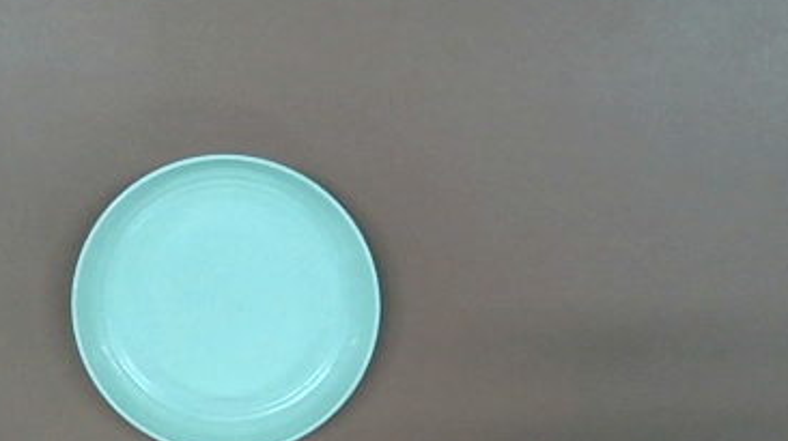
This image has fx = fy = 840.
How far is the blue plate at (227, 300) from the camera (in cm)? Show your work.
Physical span ≈ 19.8 cm
Edges: (118, 197), (333, 412)
Span in pixels = √((333 − 118)² + (412 − 197)²) = 304 px
Distance = focal length × physical span ÷ span in pixels = 840 × 19.8 ÷ 304 = 54.7 cm
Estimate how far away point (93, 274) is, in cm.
53.8
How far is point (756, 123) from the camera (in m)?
0.55
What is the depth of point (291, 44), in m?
0.53
